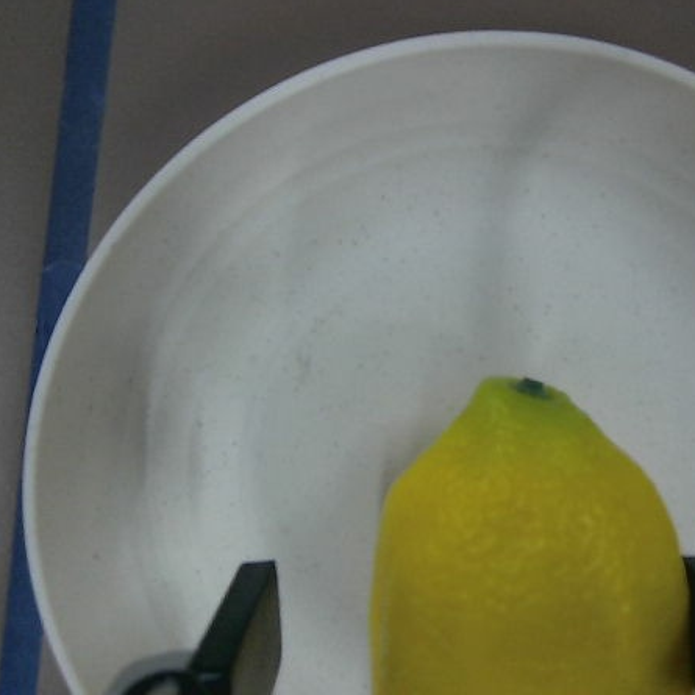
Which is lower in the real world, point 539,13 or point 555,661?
point 539,13
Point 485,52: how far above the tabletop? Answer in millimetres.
25
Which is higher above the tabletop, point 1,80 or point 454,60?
point 454,60
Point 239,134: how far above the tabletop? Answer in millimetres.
26
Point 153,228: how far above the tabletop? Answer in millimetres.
24
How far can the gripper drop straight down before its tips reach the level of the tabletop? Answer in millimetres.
22
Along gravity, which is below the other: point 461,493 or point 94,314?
point 94,314
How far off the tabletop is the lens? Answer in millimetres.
175
